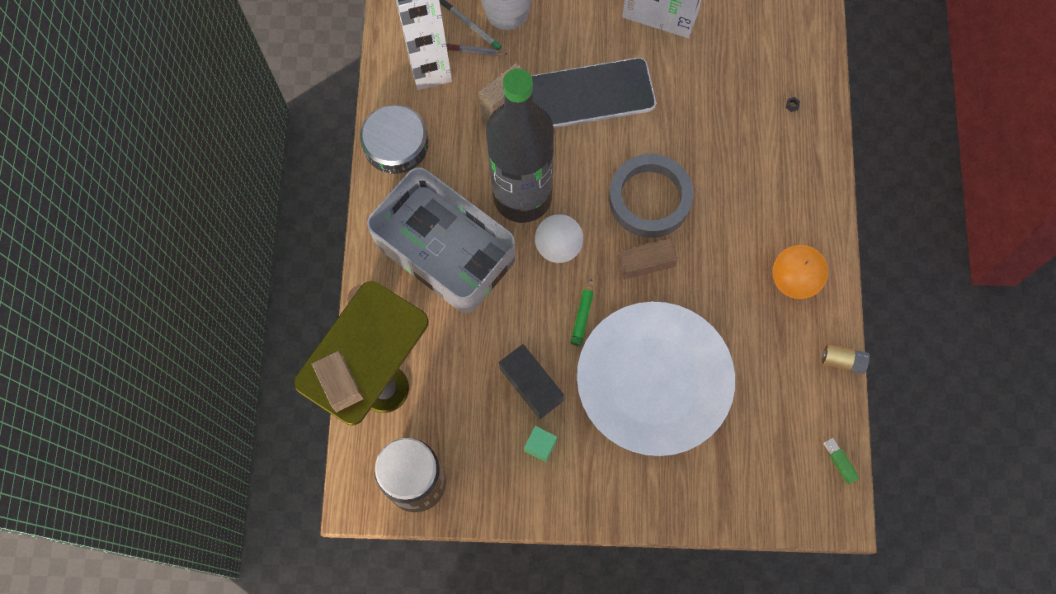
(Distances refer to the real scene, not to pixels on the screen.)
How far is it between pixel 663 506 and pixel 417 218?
0.469m

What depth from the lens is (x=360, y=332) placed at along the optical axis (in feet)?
3.882

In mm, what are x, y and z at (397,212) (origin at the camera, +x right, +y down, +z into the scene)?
(-166, -107, 1419)

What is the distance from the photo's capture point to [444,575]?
2189 millimetres

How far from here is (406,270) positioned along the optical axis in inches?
55.02

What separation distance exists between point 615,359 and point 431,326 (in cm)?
22.8

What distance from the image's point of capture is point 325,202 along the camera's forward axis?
7.959ft

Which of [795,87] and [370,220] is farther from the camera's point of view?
[795,87]

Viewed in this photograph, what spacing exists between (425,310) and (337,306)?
101.1cm

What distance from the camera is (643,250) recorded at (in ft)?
4.505

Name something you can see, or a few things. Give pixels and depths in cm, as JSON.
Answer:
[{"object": "plate", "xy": [656, 379], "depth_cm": 134.9}, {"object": "battery", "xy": [846, 359], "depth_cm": 133.2}]

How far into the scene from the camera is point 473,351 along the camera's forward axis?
136.7 centimetres

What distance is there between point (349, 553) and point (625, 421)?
1.053 meters

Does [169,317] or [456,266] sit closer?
[456,266]

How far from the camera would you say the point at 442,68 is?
1.435 metres

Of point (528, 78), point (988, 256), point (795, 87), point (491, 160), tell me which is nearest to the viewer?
point (528, 78)

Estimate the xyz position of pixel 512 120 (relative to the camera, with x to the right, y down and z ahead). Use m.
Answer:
(-0.016, -0.188, 1.191)

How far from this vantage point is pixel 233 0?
6.737 ft
